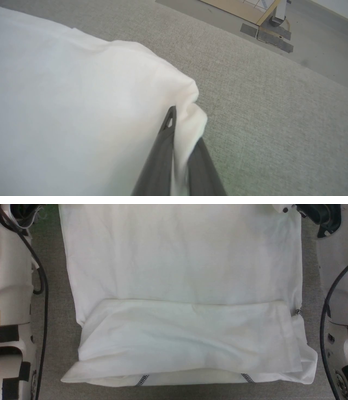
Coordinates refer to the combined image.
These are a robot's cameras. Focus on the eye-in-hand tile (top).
Operator: What distance is the pale post at [280, 11] from the camera at? In inches, please.
Robot: Maybe 20.2 inches.
Operator: What distance is the spot at [99, 153] from the camera at? In inches, please.
Robot: Maybe 3.8 inches.
Operator: What distance is the spot at [199, 44] from the camera at? In inches, please.
Robot: Maybe 5.5 inches.
